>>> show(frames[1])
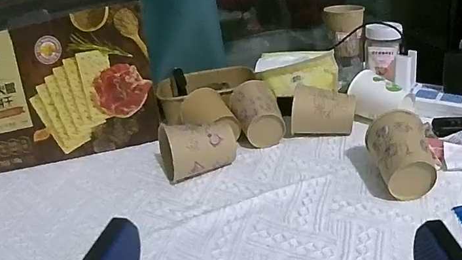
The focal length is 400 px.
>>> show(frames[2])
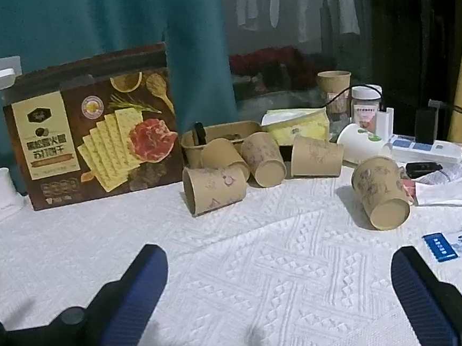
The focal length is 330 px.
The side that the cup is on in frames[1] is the right.
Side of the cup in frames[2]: right.
